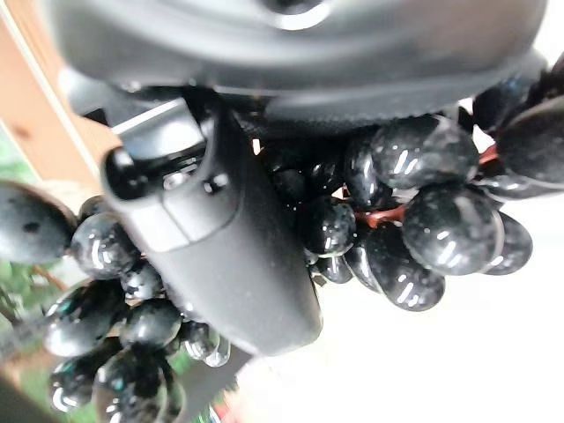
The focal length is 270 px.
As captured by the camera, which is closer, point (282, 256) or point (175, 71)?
point (175, 71)

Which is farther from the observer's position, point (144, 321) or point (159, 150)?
point (144, 321)

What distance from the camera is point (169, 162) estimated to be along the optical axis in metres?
0.063

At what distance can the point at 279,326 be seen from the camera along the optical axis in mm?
91

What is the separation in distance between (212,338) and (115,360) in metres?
0.033

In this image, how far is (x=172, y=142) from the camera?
0.061m

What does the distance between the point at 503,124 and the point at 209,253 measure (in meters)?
0.096

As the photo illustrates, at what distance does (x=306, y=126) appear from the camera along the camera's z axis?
0.080m

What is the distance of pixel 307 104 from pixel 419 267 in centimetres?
5.8

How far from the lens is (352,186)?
88 millimetres

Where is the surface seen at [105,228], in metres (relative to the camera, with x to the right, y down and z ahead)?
(-0.055, 0.003, 0.084)

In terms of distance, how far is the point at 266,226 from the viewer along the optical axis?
0.074 metres

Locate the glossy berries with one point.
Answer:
(441, 219)

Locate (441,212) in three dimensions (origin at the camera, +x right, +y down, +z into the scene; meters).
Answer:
(0.043, -0.001, 0.072)

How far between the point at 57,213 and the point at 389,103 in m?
0.104

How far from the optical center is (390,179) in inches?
3.08

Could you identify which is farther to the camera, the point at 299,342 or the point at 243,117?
the point at 299,342

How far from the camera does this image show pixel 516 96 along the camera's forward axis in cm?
7.8
